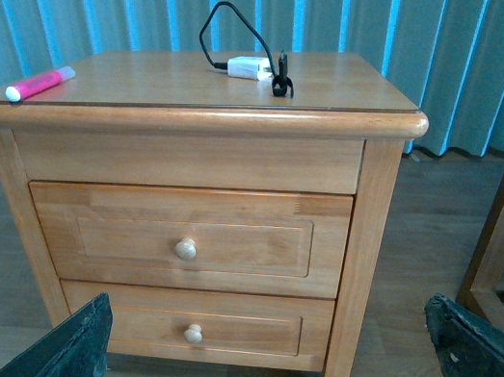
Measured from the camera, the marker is 41.5 cm away.
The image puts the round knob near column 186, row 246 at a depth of 44.9 cm.
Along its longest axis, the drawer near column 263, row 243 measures 37.0 cm.
